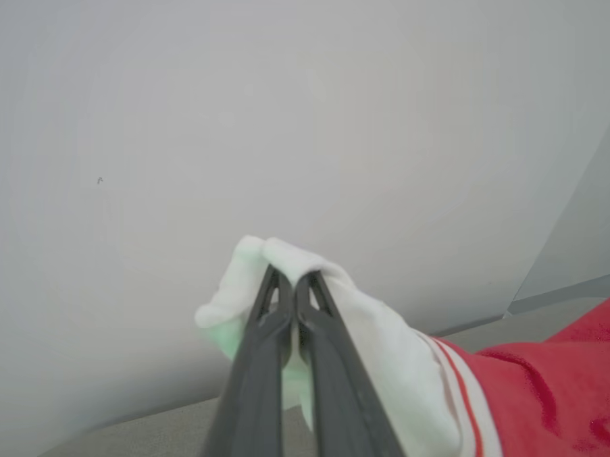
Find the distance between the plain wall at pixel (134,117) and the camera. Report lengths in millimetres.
Close to 326 mm.
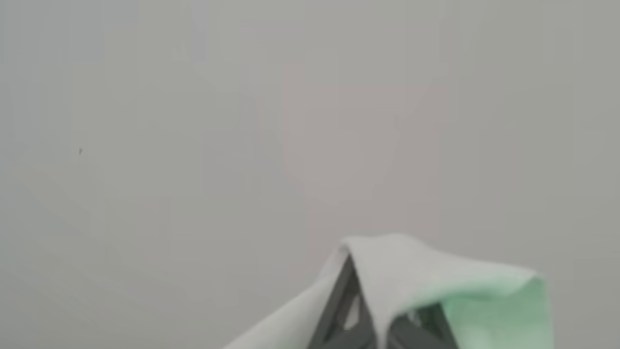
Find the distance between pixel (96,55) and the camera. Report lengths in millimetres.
Close to 551 mm.
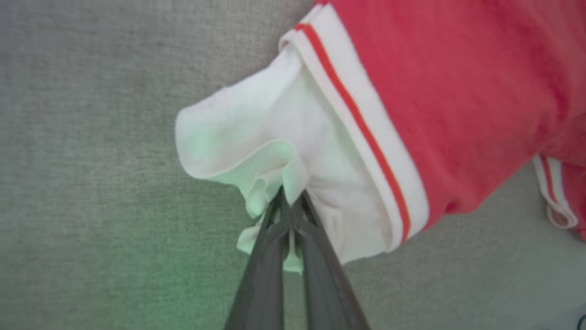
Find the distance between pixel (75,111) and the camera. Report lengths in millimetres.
Close to 80 mm.
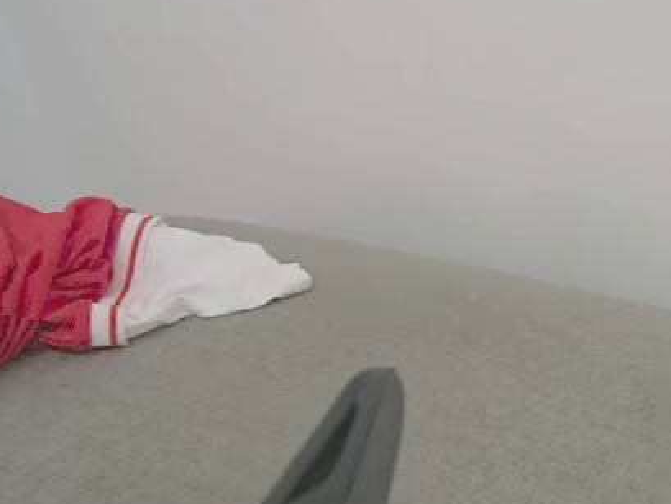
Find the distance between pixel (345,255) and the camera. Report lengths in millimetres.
Close to 581 mm.
